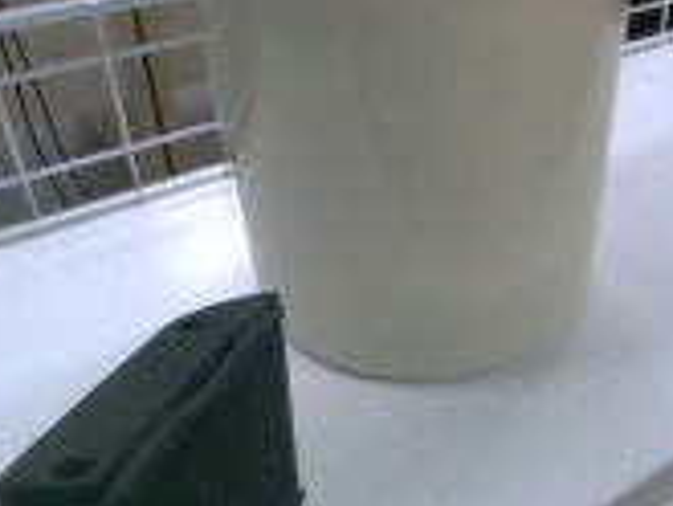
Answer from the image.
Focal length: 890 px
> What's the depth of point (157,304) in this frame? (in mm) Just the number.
218
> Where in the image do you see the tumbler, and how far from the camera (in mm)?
(418,59), 140mm
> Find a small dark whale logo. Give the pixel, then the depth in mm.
not in view
